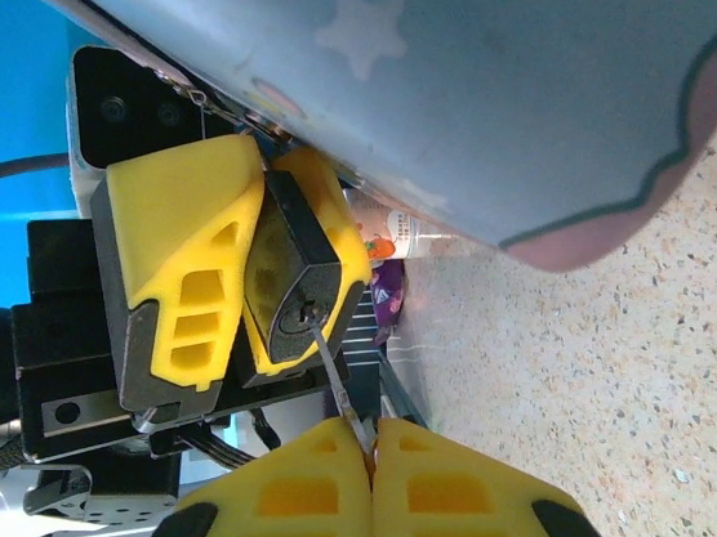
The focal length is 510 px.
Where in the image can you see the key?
[335, 383]

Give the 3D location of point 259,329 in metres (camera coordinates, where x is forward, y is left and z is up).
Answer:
(0.112, 0.022, -0.013)

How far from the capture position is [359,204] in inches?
19.05

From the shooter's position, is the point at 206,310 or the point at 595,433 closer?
the point at 206,310

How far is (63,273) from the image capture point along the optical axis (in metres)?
0.150

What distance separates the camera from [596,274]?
0.187 m

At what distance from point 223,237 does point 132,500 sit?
8.06 inches

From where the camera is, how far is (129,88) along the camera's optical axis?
0.567 feet

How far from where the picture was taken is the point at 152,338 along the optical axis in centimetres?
11.1

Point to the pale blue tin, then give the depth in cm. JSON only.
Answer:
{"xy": [506, 72], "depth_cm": 4.5}

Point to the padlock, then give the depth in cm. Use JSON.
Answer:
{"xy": [293, 291], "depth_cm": 10.0}

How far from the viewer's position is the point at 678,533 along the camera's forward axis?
153 millimetres

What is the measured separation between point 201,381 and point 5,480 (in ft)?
0.771

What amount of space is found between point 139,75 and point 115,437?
120 mm

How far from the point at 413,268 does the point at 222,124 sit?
33.8cm

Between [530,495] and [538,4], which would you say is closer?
[538,4]

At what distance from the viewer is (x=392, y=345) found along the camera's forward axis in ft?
2.128

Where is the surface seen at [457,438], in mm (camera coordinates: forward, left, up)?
(385, -75, -130)

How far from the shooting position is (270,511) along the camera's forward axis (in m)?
0.070

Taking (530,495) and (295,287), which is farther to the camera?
(295,287)
